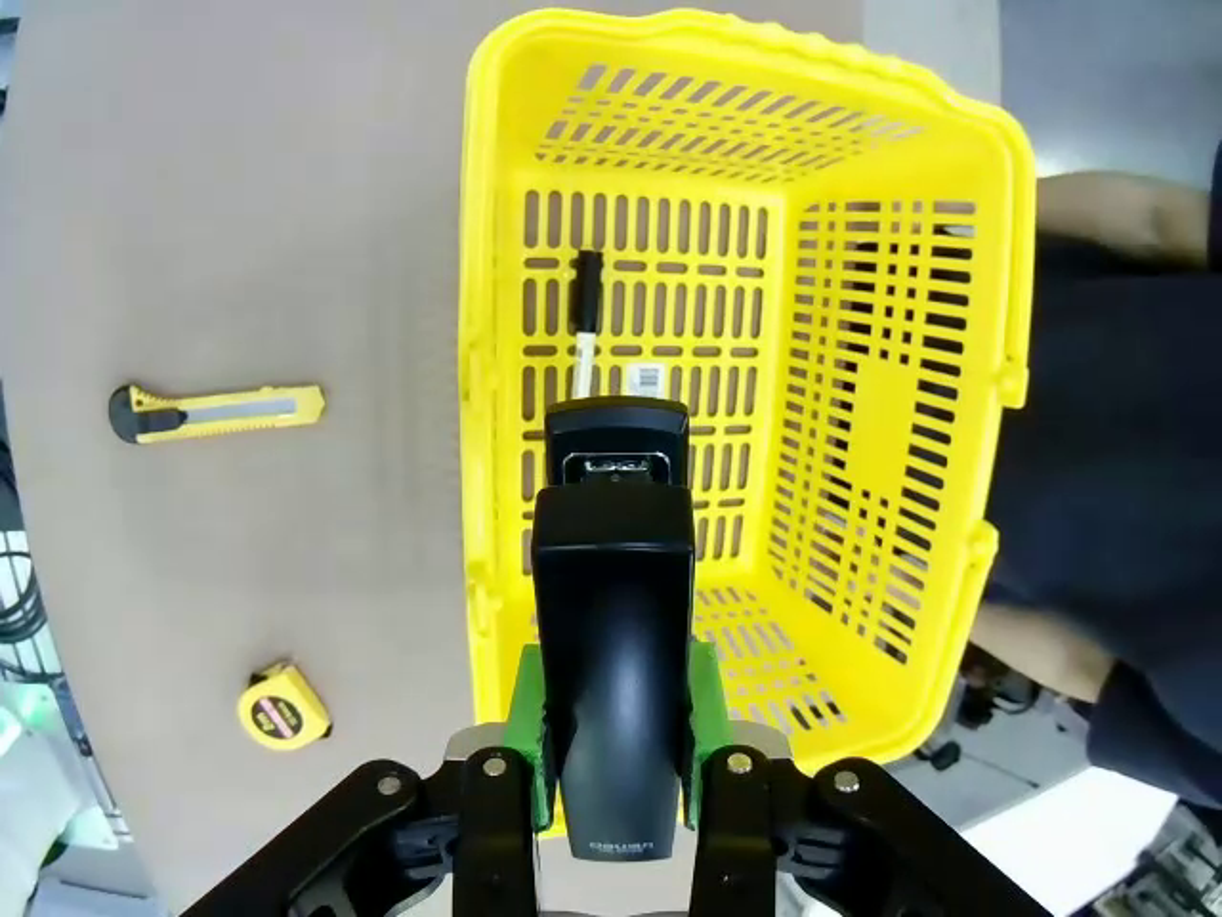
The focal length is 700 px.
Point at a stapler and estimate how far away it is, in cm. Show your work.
Position in the image: (611, 633)
Endpoints: (539, 628), (690, 628)
Apparent size = 690 − 539 = 151 px
Actual size ≈ 2.5 cm
Distance = focal length × actual size ÷ apparent size = 700 × 2.5 ÷ 151 = 11.6 cm
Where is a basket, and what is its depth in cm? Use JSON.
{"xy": [491, 383], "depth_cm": 23.6}
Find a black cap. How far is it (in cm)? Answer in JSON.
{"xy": [587, 316], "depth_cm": 40.7}
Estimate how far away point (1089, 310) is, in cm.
43.7
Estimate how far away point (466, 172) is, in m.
0.21
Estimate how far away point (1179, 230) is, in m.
0.39
